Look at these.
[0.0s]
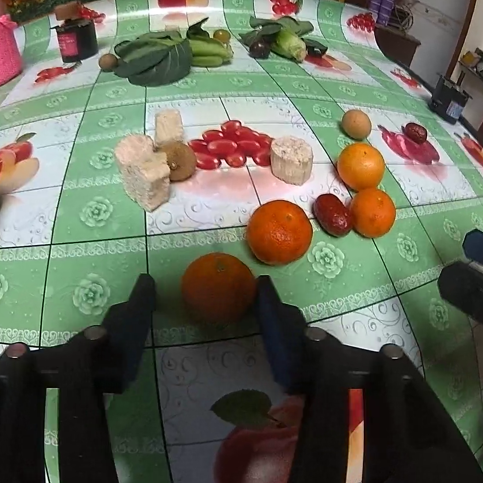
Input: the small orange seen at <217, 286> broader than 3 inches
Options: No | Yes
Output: No
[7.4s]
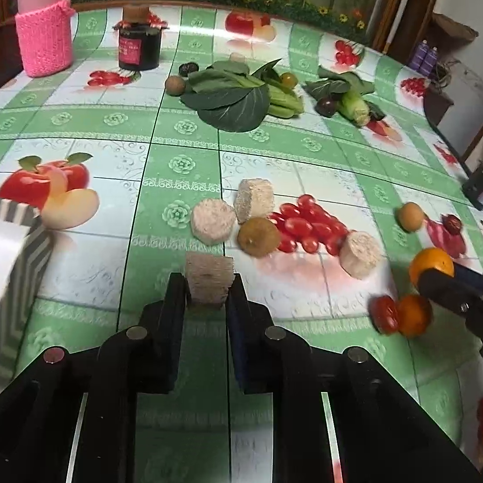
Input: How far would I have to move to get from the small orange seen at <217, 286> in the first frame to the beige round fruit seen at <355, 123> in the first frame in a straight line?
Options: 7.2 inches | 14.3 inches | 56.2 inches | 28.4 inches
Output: 7.2 inches
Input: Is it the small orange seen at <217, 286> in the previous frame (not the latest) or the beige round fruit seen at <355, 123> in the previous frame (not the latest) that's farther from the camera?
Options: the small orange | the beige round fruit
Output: the beige round fruit
